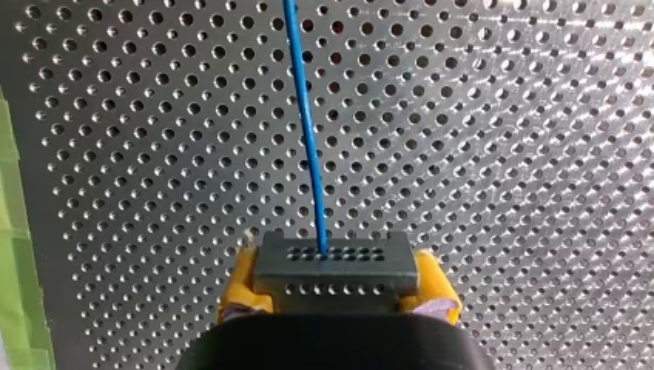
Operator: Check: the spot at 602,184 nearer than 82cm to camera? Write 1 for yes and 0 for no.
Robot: 1
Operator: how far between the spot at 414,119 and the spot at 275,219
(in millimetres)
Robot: 135mm
